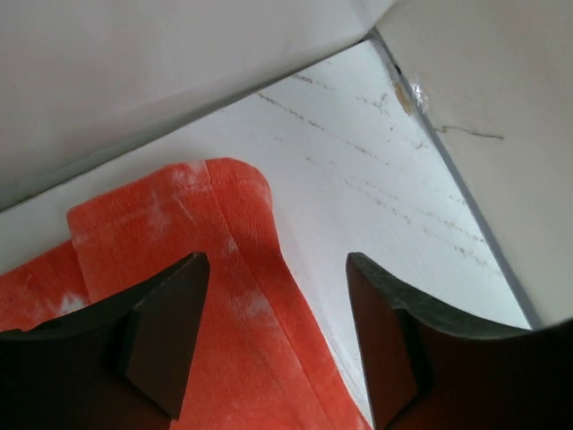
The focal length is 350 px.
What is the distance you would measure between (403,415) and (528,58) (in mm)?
235

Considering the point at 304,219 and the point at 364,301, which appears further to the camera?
the point at 304,219

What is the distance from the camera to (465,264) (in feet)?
1.01

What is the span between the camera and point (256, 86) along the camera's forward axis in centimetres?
25.7

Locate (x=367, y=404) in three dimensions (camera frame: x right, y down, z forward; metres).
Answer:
(0.059, 0.137, 0.259)

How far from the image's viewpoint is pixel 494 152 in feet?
0.89

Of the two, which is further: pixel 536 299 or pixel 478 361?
pixel 536 299

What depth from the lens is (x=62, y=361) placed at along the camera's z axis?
0.186 feet

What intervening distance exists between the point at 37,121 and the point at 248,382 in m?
0.19

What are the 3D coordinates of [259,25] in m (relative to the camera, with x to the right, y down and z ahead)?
(-0.017, -0.109, 0.195)

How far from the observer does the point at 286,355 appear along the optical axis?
0.770ft

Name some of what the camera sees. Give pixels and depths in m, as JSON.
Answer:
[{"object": "cloth", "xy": [224, 313], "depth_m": 0.217}]

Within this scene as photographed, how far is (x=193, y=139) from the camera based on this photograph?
231 mm

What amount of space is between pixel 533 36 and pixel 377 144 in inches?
4.64

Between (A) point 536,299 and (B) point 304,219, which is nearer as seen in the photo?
(B) point 304,219

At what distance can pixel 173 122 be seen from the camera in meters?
0.23

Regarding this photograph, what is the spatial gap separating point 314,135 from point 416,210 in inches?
4.26

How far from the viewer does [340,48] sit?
0.29 m
